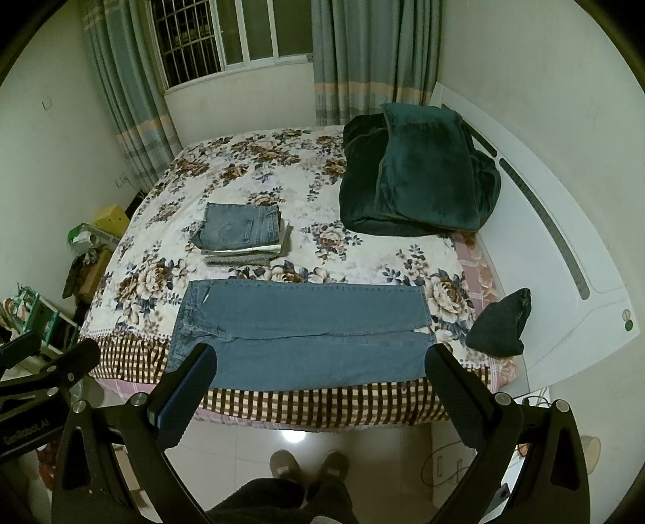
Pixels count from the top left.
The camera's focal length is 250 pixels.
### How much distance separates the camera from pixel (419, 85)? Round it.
Approx. 134 cm.

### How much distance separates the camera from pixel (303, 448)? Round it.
Approx. 90 cm.

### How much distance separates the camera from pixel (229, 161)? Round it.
Approx. 136 cm.

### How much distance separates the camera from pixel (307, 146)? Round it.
Approx. 139 cm.

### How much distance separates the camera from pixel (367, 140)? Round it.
Approx. 100 cm.

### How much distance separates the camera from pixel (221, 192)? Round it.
Approx. 117 cm.

